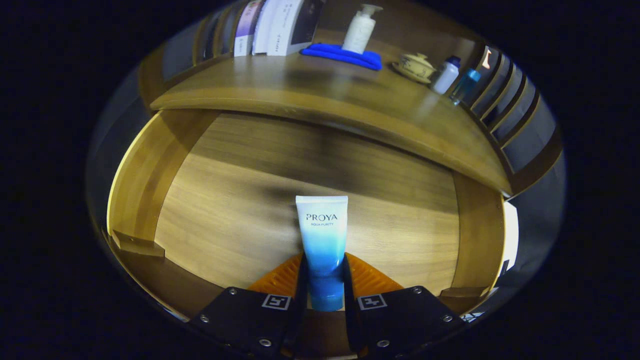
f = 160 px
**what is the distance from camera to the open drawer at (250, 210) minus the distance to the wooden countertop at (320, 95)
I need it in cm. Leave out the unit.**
5.8

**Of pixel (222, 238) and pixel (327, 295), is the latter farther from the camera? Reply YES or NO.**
NO.

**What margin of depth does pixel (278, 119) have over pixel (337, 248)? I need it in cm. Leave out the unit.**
11.7

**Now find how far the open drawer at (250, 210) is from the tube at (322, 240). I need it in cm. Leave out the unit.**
10.6

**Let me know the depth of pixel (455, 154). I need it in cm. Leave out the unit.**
12.3

